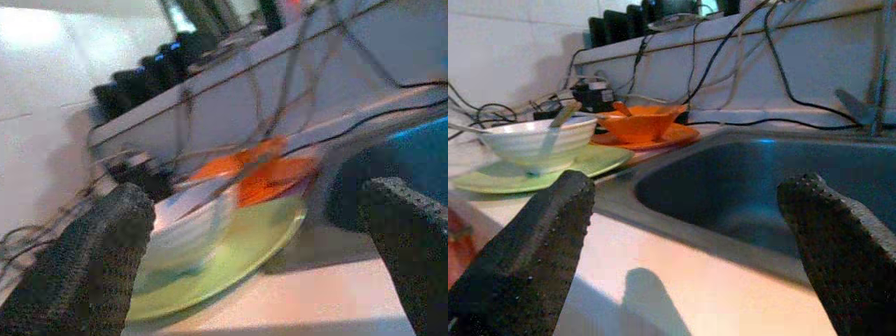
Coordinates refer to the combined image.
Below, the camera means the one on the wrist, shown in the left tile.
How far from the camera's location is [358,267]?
0.26 m

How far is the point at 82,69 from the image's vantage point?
104.8cm

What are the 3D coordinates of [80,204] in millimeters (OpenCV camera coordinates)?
(-356, 91, 892)

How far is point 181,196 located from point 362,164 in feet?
0.97

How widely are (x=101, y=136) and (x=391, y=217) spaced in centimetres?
93.9

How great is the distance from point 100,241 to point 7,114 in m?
0.91

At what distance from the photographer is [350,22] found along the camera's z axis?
61.0 centimetres

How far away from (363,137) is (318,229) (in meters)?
0.32

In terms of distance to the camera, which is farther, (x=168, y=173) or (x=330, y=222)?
(x=168, y=173)

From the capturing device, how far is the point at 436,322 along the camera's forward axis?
0.07 metres

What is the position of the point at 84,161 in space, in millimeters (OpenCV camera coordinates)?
(-371, -17, 954)

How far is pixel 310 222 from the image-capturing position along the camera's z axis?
369 millimetres

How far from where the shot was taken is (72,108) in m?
0.98

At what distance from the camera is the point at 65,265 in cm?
6.8

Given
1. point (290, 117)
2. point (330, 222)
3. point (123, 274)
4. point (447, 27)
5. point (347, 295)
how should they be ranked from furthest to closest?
point (290, 117), point (447, 27), point (330, 222), point (347, 295), point (123, 274)

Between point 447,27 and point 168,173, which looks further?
point 168,173

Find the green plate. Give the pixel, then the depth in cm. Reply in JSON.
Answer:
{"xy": [221, 264], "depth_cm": 34.4}

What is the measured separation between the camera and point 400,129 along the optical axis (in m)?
0.57
